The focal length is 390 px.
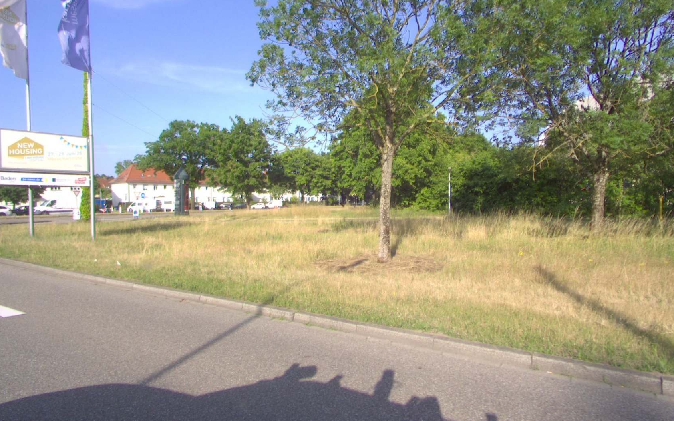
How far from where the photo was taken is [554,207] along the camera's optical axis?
85.8 feet

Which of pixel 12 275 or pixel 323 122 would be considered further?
pixel 323 122

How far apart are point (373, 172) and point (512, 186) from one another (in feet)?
38.3

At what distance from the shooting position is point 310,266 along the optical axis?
1009cm

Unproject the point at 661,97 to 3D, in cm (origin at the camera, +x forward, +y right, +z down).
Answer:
(1152, 970, -324)

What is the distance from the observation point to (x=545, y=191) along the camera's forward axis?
26431 mm

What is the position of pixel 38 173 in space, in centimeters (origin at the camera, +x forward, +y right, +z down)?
(1626, -1216, -144)

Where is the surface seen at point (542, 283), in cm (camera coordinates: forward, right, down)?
(776, 409, 139)

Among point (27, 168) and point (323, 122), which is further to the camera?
point (27, 168)

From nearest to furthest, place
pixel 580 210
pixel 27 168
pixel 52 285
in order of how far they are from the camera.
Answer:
pixel 52 285 < pixel 27 168 < pixel 580 210

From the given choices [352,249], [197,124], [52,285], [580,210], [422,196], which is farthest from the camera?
[197,124]

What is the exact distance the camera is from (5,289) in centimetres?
749

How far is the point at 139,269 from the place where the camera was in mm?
9244

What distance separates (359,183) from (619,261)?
29.4 m

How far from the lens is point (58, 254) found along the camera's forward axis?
11.8 metres

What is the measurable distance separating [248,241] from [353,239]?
4.15 m

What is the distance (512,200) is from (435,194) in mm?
5924

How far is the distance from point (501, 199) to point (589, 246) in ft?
58.2

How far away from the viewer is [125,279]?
8048mm

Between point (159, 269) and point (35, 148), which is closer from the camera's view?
point (159, 269)

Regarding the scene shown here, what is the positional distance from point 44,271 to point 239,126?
39.4 m

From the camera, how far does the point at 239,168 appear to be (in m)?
45.2

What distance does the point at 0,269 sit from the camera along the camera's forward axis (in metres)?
9.98
